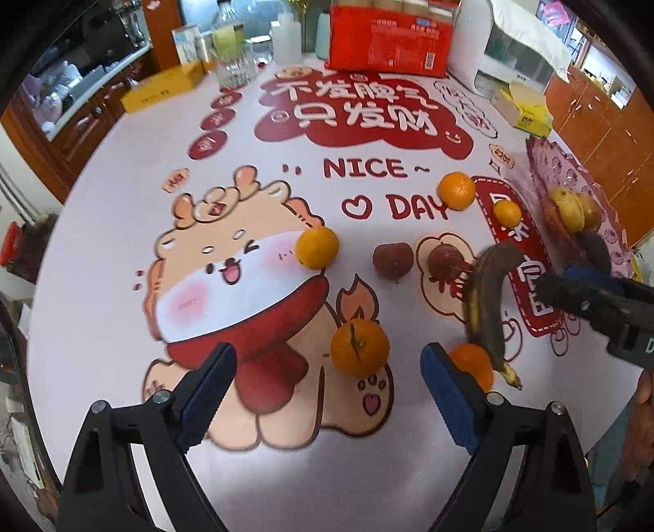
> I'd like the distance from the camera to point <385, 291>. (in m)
~0.198 meters
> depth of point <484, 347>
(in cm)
~16.0 centimeters
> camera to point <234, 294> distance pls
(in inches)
~7.6 inches
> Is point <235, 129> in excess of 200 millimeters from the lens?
yep
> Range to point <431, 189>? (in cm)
~24.6 centimeters
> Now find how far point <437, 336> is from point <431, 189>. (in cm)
~15.8 centimeters
